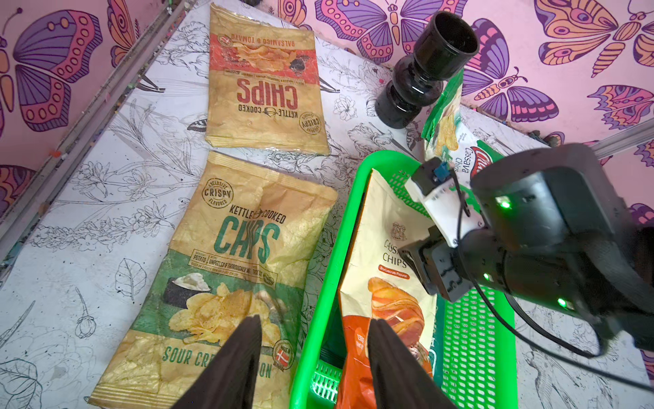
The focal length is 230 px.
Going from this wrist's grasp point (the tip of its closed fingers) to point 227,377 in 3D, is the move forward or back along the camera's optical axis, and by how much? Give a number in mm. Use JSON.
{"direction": "back", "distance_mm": 34}

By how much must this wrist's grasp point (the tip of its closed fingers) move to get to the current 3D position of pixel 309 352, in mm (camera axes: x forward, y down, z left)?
(131, 90, 7)

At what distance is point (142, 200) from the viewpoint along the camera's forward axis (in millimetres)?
323

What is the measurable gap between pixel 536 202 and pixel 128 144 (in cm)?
47.3

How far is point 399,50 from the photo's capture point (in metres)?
0.56

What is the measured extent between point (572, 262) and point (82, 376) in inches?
17.98

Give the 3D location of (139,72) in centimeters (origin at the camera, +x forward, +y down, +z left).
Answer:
(38.9, -20.3, 30.0)

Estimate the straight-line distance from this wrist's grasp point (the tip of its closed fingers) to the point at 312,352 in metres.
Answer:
0.16

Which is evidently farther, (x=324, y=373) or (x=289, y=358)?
(x=324, y=373)

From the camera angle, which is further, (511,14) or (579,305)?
(511,14)

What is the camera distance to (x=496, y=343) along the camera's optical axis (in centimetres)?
30.0

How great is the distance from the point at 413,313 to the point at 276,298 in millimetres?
182

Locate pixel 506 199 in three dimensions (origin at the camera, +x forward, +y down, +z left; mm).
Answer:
(159, 0, -132)

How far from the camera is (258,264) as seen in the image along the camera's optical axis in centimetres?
29.4

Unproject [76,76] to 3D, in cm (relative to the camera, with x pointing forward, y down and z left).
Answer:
(35.4, -18.0, 37.2)

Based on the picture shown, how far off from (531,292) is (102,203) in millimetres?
475

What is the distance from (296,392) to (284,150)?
32.2 centimetres

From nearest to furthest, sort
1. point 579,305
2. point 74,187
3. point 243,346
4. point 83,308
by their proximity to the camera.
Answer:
point 243,346, point 579,305, point 83,308, point 74,187

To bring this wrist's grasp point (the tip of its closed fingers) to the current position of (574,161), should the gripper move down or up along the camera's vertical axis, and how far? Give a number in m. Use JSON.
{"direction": "up", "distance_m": 0.073}

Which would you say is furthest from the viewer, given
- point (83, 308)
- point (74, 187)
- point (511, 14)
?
point (511, 14)

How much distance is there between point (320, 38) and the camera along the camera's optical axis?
0.54 metres

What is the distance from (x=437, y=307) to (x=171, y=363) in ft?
1.24

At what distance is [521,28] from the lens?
47.7cm

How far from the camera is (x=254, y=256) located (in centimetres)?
30.1

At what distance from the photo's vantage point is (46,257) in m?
0.27

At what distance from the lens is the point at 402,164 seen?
349 millimetres

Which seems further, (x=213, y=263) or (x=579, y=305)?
(x=213, y=263)
